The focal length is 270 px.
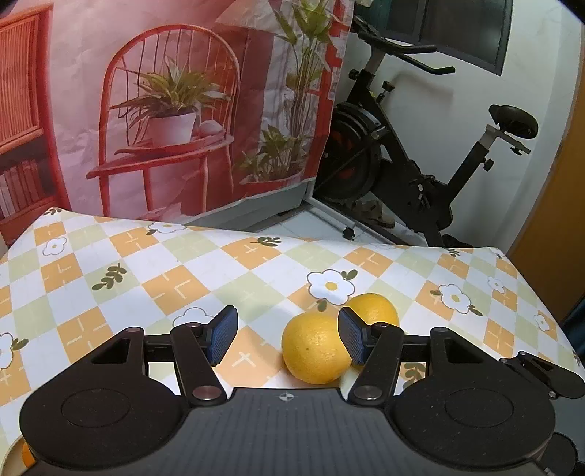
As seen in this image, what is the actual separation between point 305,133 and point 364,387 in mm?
1108

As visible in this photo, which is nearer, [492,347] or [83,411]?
[83,411]

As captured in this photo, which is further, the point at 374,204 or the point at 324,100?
the point at 374,204

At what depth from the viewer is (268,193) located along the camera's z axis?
42.86 inches

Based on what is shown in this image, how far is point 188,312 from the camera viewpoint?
0.251 meters

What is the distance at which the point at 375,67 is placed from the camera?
96.0 cm

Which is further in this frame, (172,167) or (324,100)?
(324,100)

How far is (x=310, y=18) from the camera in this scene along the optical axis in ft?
2.333

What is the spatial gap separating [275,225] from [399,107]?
89.7cm

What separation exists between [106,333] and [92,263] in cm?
11.1

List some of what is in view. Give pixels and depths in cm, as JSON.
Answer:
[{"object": "exercise bike", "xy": [407, 189], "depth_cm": 110.6}]

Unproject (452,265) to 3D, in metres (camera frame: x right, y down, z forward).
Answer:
(0.266, 0.030, 0.385)

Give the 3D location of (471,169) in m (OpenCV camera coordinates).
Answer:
(0.717, -0.300, 0.861)

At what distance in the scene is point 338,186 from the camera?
1.329m

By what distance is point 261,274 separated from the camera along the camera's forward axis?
310 mm

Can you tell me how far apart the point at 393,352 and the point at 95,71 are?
2.259 feet

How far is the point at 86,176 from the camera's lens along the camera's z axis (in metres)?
0.515

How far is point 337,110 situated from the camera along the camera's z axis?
3.795 ft
